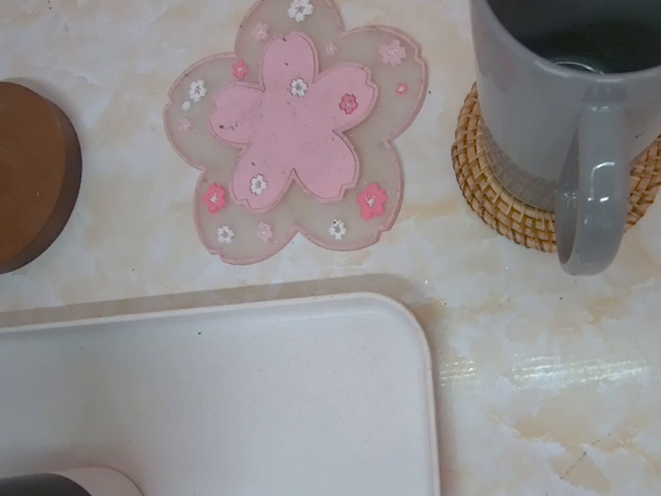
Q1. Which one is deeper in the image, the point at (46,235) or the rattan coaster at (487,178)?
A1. point at (46,235)

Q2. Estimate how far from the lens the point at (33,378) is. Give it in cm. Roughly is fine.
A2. 30

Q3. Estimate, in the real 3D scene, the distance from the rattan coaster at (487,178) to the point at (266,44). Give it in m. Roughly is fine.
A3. 0.15

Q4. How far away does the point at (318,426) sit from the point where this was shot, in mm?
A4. 237

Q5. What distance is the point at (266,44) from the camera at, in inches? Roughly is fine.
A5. 12

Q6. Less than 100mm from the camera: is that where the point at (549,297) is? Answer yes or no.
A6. no

